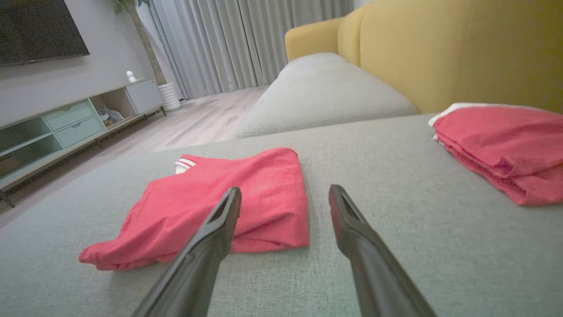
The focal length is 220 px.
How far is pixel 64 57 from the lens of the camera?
1940mm

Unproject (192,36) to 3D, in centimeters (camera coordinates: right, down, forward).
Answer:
(-138.6, -217.4, 332.2)

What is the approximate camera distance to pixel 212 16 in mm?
3154

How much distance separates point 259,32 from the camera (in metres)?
3.21

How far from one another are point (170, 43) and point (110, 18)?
3.125ft

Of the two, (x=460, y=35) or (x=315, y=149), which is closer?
(x=315, y=149)

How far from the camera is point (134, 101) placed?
7.927ft

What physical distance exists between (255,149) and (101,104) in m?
2.87

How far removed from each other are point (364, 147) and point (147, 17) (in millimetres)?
4234

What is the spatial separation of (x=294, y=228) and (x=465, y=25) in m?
0.57

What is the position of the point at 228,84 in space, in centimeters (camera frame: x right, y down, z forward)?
(-90.2, -154.6, 364.4)

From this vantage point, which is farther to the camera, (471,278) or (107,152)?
(107,152)

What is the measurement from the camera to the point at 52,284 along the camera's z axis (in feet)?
0.74

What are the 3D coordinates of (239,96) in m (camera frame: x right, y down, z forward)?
(-0.610, -1.139, 3.106)

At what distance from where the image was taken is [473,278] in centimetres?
15.2

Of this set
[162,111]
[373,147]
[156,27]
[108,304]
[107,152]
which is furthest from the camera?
[156,27]

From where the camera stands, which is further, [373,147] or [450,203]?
[373,147]

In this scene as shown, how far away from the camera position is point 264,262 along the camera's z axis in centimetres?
19.5

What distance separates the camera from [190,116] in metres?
2.59

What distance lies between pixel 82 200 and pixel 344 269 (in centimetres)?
44.7

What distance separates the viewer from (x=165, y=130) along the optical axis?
2.26 metres

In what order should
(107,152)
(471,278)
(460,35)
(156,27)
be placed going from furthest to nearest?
(156,27) → (107,152) → (460,35) → (471,278)

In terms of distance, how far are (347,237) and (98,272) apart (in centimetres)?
27.7
